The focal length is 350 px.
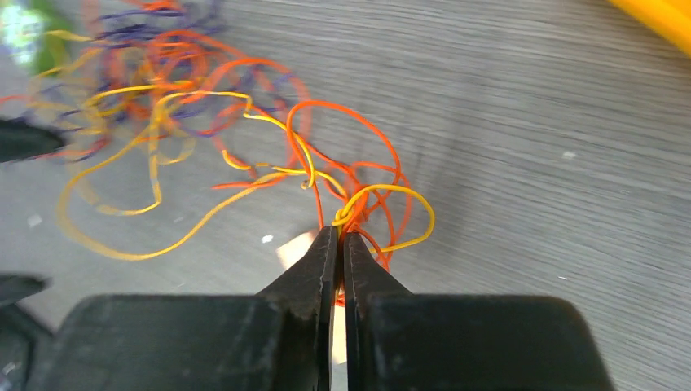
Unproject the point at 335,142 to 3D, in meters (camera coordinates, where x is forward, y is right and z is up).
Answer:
(0.203, -0.007, 0.031)

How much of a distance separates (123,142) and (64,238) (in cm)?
12.6

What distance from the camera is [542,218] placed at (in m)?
0.164

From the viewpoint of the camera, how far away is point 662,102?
14.2 cm

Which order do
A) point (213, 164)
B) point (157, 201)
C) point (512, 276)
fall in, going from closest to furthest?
point (512, 276) < point (213, 164) < point (157, 201)

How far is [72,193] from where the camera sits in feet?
1.021

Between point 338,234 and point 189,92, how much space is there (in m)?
0.175

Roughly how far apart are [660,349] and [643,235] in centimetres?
5.0

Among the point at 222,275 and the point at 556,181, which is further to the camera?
the point at 222,275

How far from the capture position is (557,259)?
163 mm

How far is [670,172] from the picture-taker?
0.470ft

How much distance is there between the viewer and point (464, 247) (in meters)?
0.180

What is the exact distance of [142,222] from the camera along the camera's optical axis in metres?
0.278

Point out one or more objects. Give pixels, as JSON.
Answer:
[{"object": "cables", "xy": [343, 215]}]

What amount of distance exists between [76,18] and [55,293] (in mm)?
255

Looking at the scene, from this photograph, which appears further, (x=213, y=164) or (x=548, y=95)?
(x=213, y=164)

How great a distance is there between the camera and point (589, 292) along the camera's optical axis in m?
0.159

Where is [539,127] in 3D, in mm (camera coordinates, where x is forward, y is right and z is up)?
(160, 88, 32)
